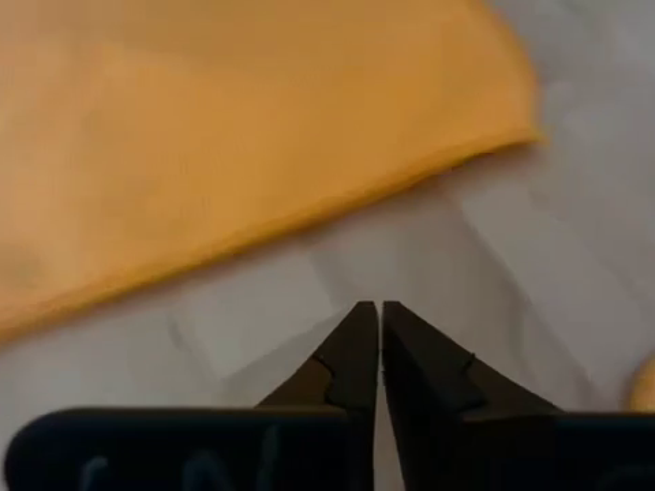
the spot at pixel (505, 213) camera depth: 14.6 centimetres.
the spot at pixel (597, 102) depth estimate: 16.1 centimetres.
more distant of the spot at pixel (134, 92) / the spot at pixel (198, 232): The spot at pixel (134, 92).
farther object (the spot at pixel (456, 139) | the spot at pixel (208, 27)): The spot at pixel (208, 27).
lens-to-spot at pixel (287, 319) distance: 13.5 centimetres.
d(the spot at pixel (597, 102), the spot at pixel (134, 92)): 17.5 centimetres.
